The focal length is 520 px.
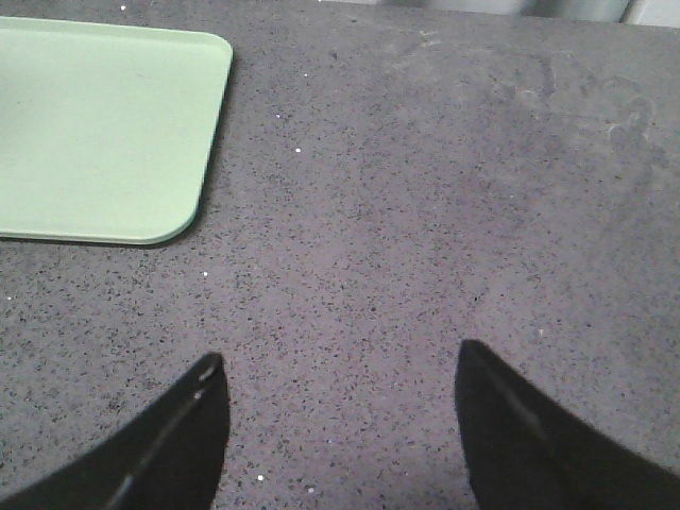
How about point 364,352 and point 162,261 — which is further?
point 162,261

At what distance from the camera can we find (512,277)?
1.246 feet

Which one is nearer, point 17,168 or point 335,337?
point 335,337

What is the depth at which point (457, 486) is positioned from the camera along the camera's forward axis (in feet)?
0.945

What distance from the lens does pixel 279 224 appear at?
0.394 m

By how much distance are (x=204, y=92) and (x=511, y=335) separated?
337 millimetres

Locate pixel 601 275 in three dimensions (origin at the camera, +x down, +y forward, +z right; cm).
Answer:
(2.4, 38.7, 19.5)

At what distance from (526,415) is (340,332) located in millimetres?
263

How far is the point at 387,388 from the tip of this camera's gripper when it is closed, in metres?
0.213

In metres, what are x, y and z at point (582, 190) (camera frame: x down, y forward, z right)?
(-0.044, 0.443, 0.207)

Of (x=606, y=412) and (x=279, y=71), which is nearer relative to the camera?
(x=606, y=412)

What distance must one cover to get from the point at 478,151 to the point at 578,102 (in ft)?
0.458

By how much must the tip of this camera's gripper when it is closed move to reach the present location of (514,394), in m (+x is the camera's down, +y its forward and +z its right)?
(-0.006, -0.028, 0.027)

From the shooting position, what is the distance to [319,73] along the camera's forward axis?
52.0cm

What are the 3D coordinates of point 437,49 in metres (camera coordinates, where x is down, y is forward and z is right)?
(-0.207, 0.565, 0.108)

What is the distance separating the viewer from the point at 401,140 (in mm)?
465

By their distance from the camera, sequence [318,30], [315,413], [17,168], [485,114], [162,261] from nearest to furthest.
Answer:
[315,413] < [162,261] < [17,168] < [485,114] < [318,30]

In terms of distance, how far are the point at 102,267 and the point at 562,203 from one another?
356 mm

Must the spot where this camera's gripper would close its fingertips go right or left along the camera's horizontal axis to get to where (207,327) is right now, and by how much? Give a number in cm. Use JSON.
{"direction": "left", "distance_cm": 8.6}

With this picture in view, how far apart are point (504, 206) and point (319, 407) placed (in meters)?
0.224

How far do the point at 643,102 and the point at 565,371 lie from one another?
0.337 m

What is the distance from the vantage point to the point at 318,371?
0.323 meters

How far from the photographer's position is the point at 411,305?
35.8cm

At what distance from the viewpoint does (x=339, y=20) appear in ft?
1.922

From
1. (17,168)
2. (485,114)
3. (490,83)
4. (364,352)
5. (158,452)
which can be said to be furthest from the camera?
(490,83)

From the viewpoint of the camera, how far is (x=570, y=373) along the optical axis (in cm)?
33.6

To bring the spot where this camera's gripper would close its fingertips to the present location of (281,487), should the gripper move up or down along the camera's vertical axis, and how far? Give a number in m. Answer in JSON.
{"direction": "down", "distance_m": 0.098}
